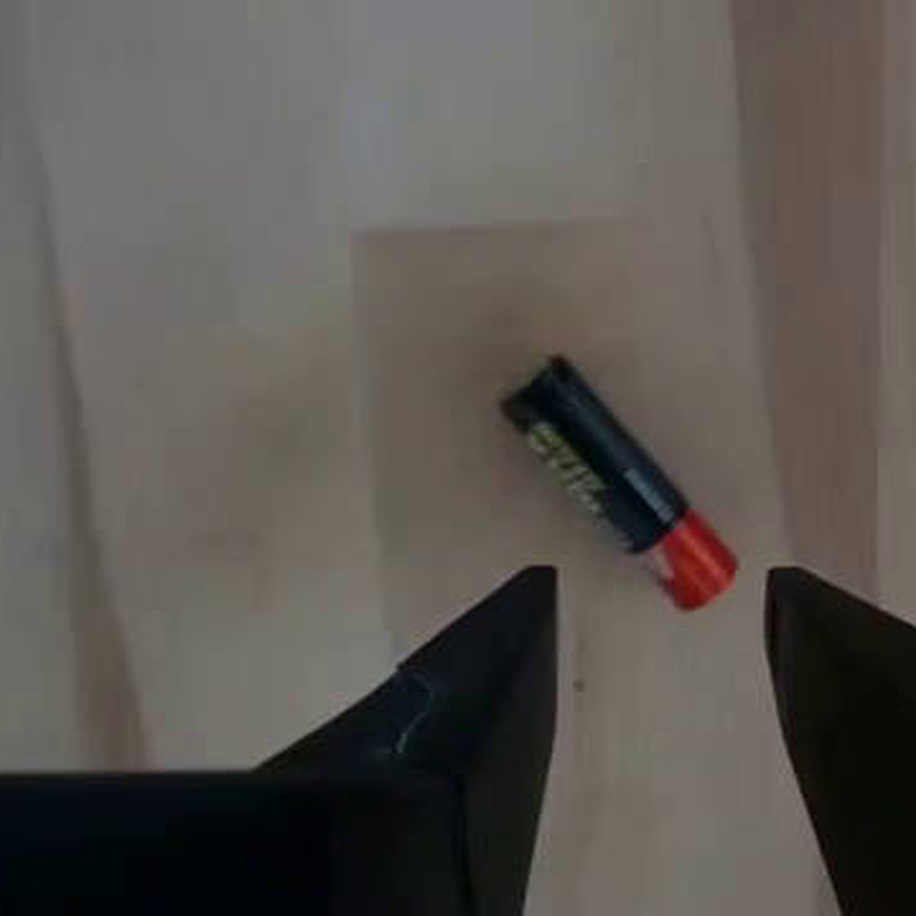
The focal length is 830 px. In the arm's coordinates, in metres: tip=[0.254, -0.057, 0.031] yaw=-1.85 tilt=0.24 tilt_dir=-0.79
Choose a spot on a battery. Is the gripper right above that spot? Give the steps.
Battery: pixel (558, 416)
Where the gripper would land: (624, 551)
Offset right in the picture ≈ -0.010 m
Offset up in the picture ≈ 0.022 m
Picture right, in the arm's axes = (cos(yaw), sin(yaw)) = (cos(-1.85), sin(-1.85)) = (-0.276, -0.961)
Picture up, in the arm's axes = (-sin(yaw), cos(yaw)) = (0.961, -0.276)
Move = offset right × picture right + offset up × picture up = -0.010 × (-0.276, -0.961) + 0.022 × (0.961, -0.276) = (0.024, 0.004) m
New position = tip + move = (0.254, -0.057) + (0.024, 0.004) = (0.278, -0.053) m
Length of the move = √(0.024² + 0.004²) = 0.024 m
Lined up (within 0.02 m)? 0.024 ≥ 0.02, so no
